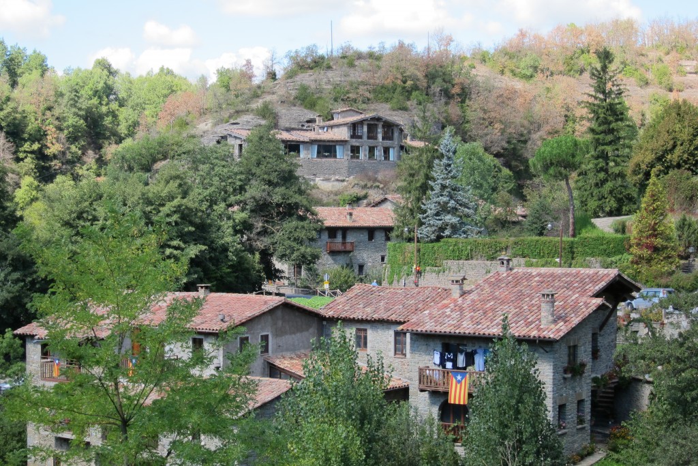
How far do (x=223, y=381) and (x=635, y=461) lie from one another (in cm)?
1345

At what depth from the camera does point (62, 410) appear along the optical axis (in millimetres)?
16734

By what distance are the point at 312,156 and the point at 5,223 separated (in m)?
37.2

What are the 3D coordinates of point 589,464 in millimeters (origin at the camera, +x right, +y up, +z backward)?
(7222, -6926, -27172)

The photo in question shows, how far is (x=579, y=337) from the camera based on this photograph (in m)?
28.6

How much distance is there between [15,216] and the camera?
44062 millimetres

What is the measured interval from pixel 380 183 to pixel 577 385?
157 ft

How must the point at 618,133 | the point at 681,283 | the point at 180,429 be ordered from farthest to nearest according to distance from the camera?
the point at 618,133, the point at 681,283, the point at 180,429

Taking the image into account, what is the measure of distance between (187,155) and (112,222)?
4148 cm

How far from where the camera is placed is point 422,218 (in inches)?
2147

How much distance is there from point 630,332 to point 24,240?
18.4 m

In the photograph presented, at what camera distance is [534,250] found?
49.2 metres

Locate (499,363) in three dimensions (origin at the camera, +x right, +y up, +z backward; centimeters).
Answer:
(391, -339, -2350)

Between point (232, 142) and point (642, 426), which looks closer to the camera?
point (642, 426)

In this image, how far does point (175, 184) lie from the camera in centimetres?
4400

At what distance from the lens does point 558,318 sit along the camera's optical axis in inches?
1091

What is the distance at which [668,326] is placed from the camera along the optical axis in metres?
31.0

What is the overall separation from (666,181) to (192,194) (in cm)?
2498

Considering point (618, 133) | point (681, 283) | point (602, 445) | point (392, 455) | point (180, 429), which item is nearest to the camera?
point (180, 429)

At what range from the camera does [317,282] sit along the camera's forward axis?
60.3 m

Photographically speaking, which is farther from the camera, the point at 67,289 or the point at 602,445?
the point at 602,445

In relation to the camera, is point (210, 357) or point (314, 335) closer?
point (210, 357)

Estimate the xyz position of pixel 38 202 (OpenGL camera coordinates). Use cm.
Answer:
(-2125, 205, -6203)
